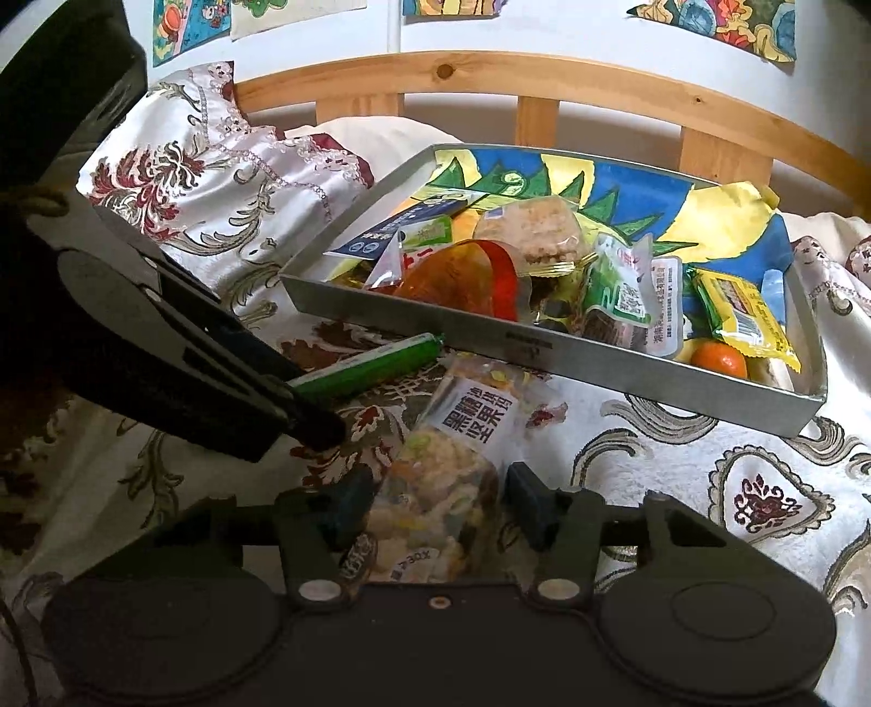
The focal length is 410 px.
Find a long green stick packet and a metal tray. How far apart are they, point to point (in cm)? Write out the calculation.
Long green stick packet: pixel (370, 365), depth ≈ 20.0 cm
Metal tray: pixel (545, 348), depth ≈ 20.1 cm
Gap in the image plane ≈ 8.8 cm
Depth gap = 20.1 - 20.0 = 0.1 cm
Total distance = sqrt(gap in the image plane^2 + depth gap^2) = sqrt(8.8^2 + 0.1^2) = 8.8 cm
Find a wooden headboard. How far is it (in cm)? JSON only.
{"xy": [490, 82], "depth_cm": 35.9}
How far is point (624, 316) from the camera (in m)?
0.178
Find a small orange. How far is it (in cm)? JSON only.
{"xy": [719, 359], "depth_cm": 16.8}
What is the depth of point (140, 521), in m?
0.136
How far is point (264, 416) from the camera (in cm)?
10.9
